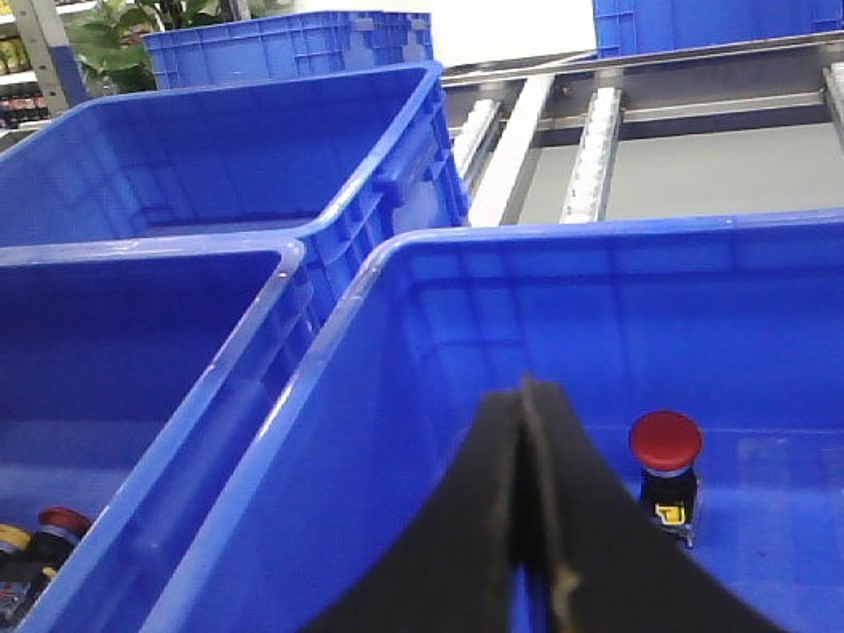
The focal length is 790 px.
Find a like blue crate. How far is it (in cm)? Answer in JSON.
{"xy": [336, 162], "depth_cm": 85.3}
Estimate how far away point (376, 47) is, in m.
1.778
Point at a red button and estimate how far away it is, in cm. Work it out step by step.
Location: (665, 440)
Opposite edges: (630, 440), (700, 440)
Span in the image = 700 − 630 = 70 px
True span ≈ 3.7 cm
Distance = focal length × true span ÷ span in the image = 790 × 3.7 ÷ 70 = 41.8 cm
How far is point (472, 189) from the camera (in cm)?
94.7
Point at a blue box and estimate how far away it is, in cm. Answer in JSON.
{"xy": [296, 45], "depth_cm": 158.2}
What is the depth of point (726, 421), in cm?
51.4
